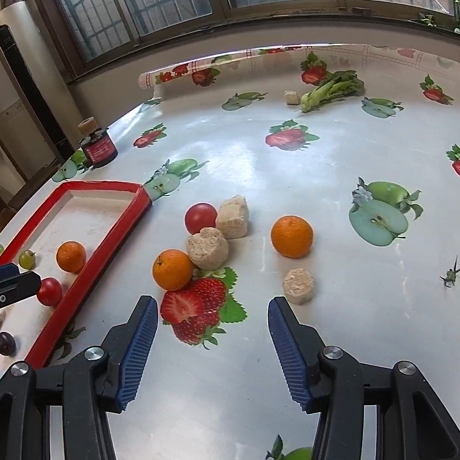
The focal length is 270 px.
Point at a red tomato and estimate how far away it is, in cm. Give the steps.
Pixel: (200, 215)
Edge pixels: (184, 222), (217, 211)
Apparent span = √((217 - 184)² + (222 - 211)²) = 35 px
Real span ≈ 3.3 cm
Distance = focal length · real span / apparent span = 270 · 3.3 / 35 = 25.5 cm
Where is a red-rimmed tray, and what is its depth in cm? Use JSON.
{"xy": [109, 192], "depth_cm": 35.4}
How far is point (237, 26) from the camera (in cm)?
101.5
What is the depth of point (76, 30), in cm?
147.7
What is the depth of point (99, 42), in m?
1.569
